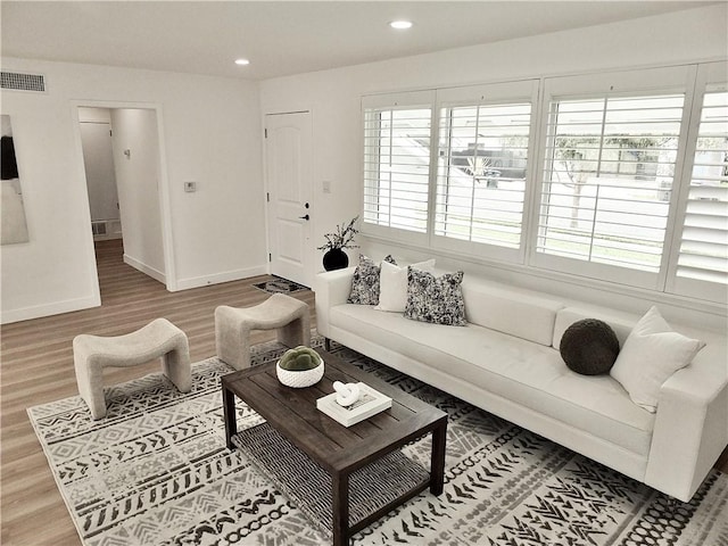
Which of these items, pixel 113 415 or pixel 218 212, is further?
pixel 218 212

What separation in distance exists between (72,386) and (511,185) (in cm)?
352

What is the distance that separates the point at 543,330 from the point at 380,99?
8.47 feet

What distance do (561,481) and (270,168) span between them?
4850 millimetres

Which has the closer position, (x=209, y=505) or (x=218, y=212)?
(x=209, y=505)

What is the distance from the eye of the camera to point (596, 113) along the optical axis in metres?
3.13

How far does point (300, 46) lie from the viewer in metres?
3.77

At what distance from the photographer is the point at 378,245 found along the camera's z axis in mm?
4906

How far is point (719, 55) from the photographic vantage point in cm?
264

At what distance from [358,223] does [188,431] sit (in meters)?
2.71

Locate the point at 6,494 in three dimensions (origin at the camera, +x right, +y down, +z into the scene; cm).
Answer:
(-178, 110, 244)

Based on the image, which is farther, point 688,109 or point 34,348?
point 34,348

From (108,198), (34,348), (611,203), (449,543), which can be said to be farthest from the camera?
(108,198)

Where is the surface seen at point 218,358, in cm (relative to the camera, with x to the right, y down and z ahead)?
(-116, 69, 393)

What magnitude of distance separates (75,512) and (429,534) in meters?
1.66

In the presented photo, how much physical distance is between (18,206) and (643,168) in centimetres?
522

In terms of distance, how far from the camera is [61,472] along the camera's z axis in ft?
8.50

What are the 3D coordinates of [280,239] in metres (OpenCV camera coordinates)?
(-1.07, -0.43, 6.26)

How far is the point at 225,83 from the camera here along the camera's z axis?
18.8 feet

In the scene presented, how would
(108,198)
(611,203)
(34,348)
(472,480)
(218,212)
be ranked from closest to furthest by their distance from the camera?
1. (472,480)
2. (611,203)
3. (34,348)
4. (218,212)
5. (108,198)

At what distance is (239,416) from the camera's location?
3.12m

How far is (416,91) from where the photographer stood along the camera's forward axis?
4.20 meters

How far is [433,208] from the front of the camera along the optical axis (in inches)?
167
